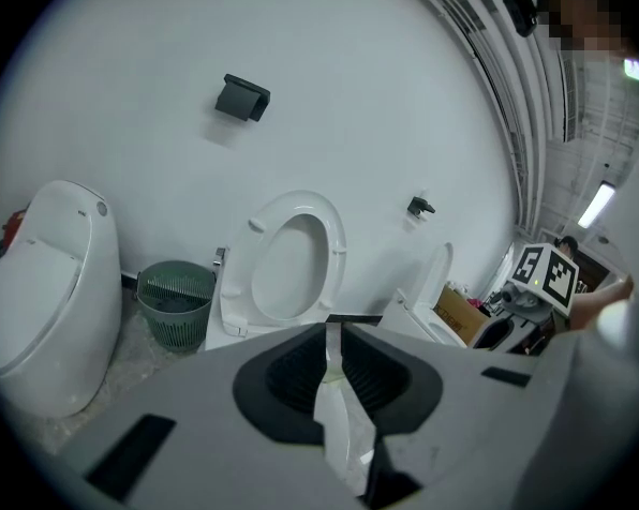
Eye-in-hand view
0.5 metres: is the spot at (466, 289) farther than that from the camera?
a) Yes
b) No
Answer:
a
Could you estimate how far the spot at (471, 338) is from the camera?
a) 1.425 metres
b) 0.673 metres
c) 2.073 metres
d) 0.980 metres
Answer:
d
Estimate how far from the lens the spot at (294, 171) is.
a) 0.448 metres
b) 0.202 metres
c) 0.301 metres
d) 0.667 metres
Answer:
d
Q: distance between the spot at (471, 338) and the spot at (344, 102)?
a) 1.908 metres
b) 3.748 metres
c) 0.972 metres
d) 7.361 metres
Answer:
a
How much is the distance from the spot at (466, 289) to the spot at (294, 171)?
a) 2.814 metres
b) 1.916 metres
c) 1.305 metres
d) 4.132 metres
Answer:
b
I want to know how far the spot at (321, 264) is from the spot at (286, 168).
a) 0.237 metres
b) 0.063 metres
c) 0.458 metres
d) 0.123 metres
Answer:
c
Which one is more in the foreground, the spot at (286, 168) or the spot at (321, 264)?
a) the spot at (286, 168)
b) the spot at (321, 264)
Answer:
b
